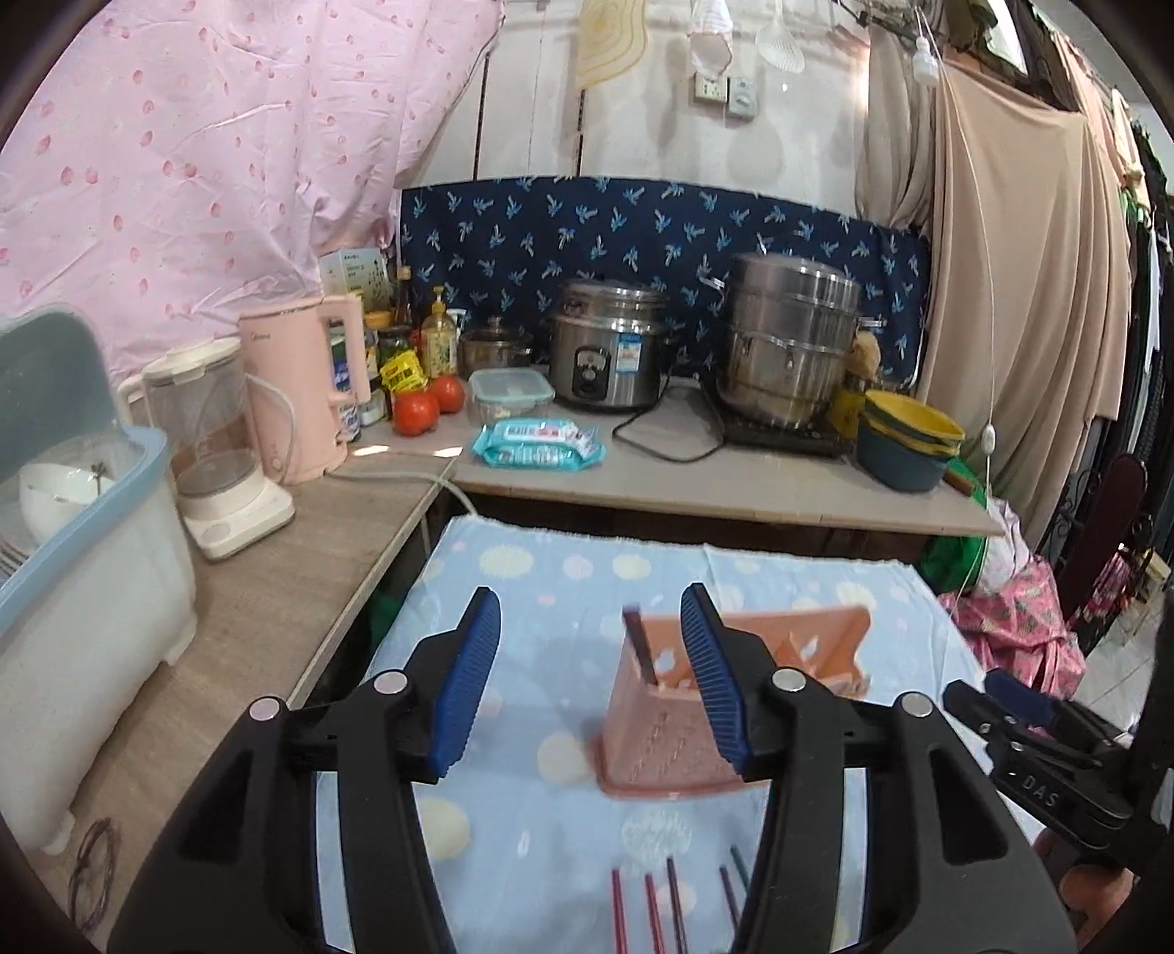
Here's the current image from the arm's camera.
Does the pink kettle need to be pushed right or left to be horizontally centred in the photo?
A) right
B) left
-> A
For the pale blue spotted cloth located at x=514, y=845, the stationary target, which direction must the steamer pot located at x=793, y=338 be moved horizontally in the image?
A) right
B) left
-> B
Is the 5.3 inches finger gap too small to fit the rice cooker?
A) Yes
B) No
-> A
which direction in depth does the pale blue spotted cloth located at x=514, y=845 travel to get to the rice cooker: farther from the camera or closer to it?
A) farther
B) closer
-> A
